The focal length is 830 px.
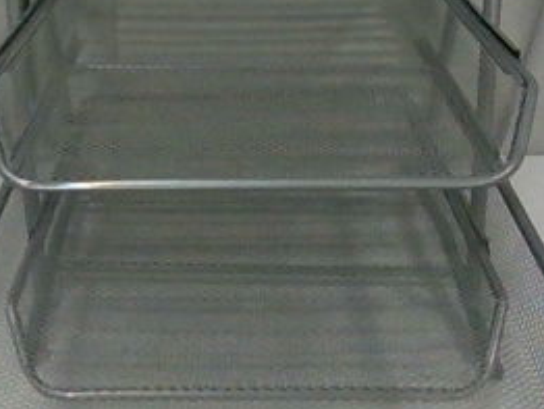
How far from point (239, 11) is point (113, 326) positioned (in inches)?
11.36

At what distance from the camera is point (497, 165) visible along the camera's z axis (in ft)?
1.32

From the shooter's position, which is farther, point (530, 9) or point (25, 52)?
point (530, 9)

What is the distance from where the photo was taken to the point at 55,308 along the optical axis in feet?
1.76

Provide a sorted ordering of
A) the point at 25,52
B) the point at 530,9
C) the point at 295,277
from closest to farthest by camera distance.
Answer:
the point at 25,52
the point at 295,277
the point at 530,9

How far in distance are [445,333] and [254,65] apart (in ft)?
0.93

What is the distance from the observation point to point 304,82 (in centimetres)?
71.0

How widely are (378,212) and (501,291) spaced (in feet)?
0.84

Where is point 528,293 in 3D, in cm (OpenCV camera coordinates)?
(11.3, 4.0, 38.2)

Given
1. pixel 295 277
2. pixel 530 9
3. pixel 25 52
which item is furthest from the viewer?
pixel 530 9

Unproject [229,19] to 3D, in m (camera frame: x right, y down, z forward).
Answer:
(-0.036, -0.151, 0.680)

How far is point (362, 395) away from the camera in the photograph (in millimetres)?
486

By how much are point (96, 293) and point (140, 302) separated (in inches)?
1.27

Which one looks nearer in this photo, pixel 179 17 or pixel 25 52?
pixel 25 52

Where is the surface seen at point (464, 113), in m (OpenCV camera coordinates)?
(0.110, -0.053, 0.498)

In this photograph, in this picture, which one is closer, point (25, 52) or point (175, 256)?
point (25, 52)

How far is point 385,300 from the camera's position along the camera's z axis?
0.57m

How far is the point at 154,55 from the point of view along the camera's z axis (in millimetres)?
691

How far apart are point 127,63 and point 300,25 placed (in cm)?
14.6

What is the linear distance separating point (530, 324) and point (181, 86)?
1.339 ft

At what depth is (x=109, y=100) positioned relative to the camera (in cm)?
69.3

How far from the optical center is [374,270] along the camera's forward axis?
59.7 cm

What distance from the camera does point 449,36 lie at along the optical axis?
1.801ft
